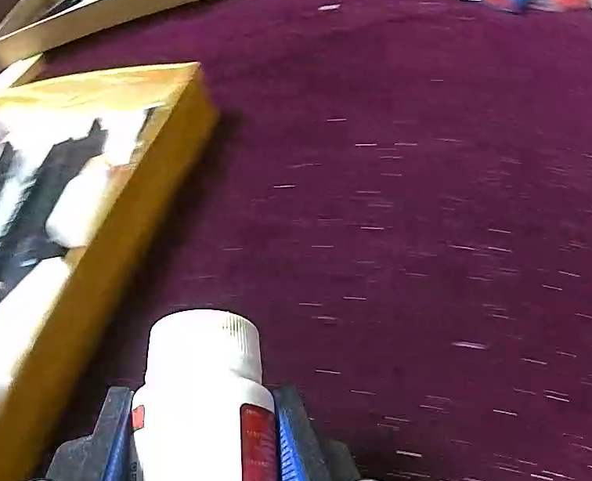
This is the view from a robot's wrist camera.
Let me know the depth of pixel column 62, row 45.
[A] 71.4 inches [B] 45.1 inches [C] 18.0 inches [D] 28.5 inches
C
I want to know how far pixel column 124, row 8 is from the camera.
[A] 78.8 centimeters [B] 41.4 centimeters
B
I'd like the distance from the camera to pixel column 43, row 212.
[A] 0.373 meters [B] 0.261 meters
B
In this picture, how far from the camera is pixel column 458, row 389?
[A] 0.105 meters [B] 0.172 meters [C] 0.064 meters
B
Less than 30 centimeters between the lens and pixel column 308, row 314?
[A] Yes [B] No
A
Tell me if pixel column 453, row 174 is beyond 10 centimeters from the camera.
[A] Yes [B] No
A
